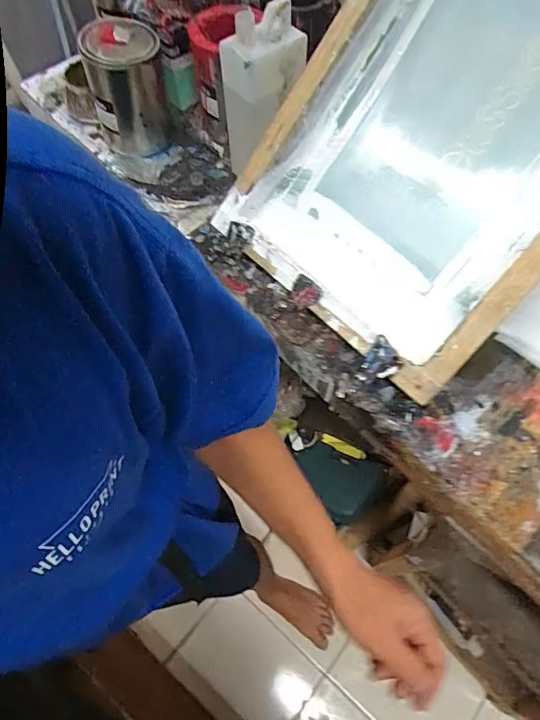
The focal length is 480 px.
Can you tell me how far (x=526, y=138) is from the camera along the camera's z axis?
506 millimetres

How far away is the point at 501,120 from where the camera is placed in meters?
0.509

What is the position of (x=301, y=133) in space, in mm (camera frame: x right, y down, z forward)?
(39, -283, 597)

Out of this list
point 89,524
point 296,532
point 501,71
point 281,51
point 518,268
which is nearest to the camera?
point 89,524

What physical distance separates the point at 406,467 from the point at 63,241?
0.449 meters

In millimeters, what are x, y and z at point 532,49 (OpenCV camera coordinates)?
(266, -314, 484)

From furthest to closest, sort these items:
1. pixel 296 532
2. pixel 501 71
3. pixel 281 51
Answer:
1. pixel 281 51
2. pixel 501 71
3. pixel 296 532

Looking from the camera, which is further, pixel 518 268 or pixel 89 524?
pixel 518 268

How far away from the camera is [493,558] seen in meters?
0.547

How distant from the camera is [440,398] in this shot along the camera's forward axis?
0.568 metres

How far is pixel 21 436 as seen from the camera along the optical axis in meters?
0.359

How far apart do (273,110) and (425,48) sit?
0.192 meters

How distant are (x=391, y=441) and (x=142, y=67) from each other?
623 millimetres

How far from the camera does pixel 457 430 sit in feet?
1.799

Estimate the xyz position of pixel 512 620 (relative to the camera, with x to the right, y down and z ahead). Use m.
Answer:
(0.377, 0.406, 0.743)

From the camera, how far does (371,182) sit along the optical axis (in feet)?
1.946

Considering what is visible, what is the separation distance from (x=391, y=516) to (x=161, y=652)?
647 mm

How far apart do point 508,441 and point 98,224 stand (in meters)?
0.486

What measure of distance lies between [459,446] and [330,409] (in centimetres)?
72.8

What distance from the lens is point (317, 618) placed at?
44.48 inches

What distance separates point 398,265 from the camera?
0.560 meters

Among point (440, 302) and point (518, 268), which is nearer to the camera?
point (518, 268)

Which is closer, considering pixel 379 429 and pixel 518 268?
pixel 518 268
